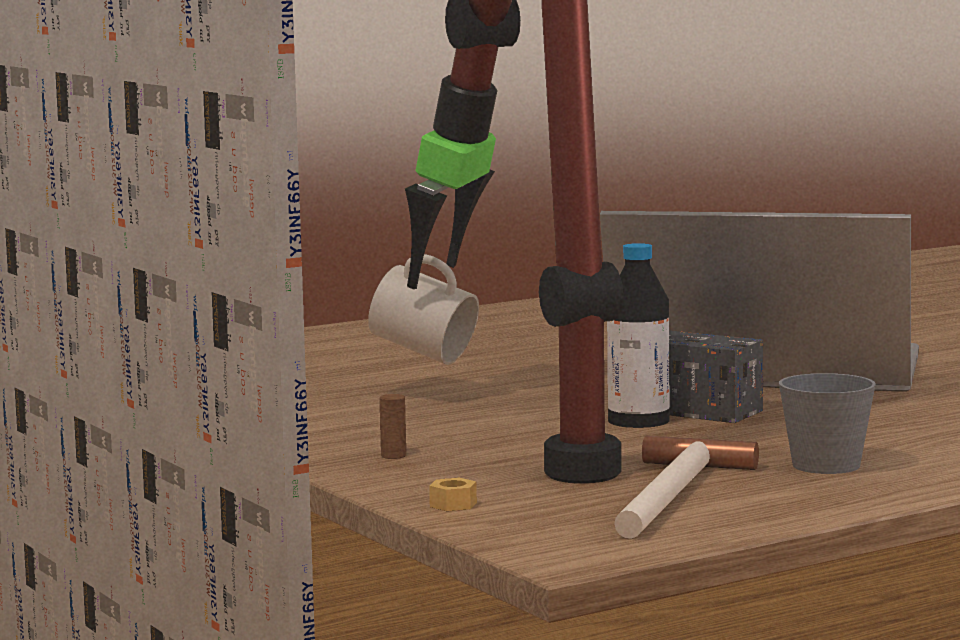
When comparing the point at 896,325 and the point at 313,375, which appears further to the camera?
the point at 313,375

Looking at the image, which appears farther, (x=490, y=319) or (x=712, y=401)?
(x=490, y=319)

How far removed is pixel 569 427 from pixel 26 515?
526 millimetres

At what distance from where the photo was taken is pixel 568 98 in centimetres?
202.9

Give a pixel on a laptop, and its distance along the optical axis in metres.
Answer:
(785, 285), 2.404 metres

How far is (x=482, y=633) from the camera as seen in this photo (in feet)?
14.810

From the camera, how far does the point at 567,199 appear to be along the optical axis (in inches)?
80.25

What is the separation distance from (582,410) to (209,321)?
0.502m

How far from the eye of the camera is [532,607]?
1.766m

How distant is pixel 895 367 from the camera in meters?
2.423

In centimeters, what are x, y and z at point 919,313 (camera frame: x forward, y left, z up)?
(291.0, -58.6, 0.9)

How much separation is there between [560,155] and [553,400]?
0.458m

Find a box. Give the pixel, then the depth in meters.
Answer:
[715,376], 2.301 meters

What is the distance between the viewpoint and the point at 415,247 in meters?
2.341

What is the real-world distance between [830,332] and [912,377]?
5.07 inches

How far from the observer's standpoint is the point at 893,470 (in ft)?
6.857

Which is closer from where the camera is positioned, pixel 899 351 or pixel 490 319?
pixel 899 351

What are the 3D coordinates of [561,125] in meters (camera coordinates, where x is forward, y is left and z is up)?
(2.033, -0.076, 0.181)

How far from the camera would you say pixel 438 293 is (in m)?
2.388
